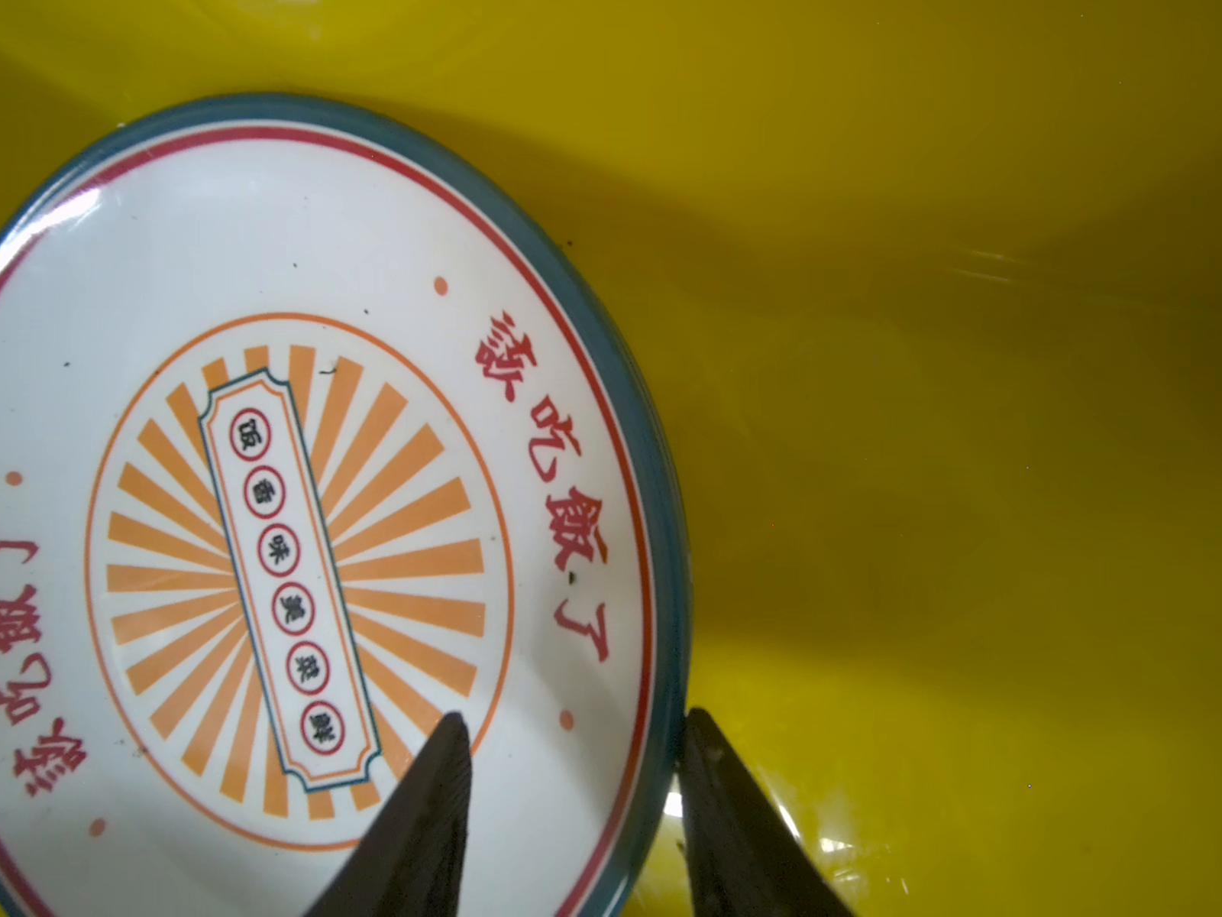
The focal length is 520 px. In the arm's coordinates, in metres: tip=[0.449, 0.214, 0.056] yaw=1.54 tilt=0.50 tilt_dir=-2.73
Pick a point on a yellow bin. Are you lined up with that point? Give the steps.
Yellow bin: at (937, 549)
Going straight down, the gripper lands at: (577, 720)
Offset right in the image ≈ 0.074 m
Offset up in the image ≈ 0.029 m
Image right, in the arm's axes = (cos(yaw), sin(yaw)) = (cos(1.54), sin(1.54)) = (0.031, 1.000)
Image up, in the arm's axes = (-sin(yaw), cos(yaw)) = (-1.000, 0.031)
Move = offset right × image right + offset up × image up = 0.074 × (0.031, 1.000) + 0.029 × (-1.000, 0.031) = (-0.027, 0.075) m
Target = tip + move = (0.449, 0.214) + (-0.027, 0.075) = (0.422, 0.289) m
Distance to move = √((-0.027)² + 0.075²) = 0.080 m
Lined up (within 0.02 m)? 0.080 ≥ 0.02, so no
